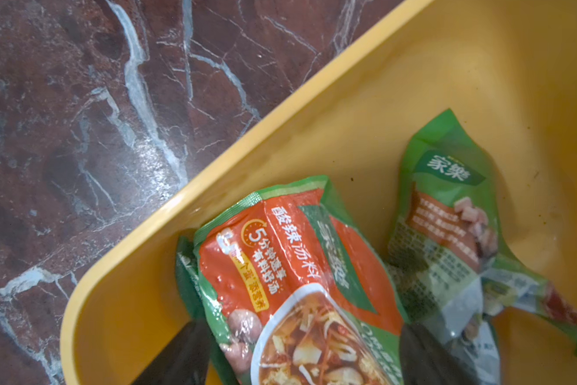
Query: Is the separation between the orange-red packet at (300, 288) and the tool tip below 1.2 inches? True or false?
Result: false
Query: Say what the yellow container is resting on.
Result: A dark marbled surface
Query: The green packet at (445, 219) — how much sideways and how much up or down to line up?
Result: 2.4 inches right, then 0.4 inches up
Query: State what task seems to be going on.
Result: The gripper seems to be picking up or placing a food packet.
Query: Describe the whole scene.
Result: A yellow plastic bin sits on a dark reddish-brown marbled surface with pale veins. Inside it are colourful food packets with Chinese writing, including a red and green one with a picture of a noodle-like dish. Dark, blurry gripper fingers reach in from the bottom edge.
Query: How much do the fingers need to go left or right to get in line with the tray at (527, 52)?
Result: 3.6 inches right
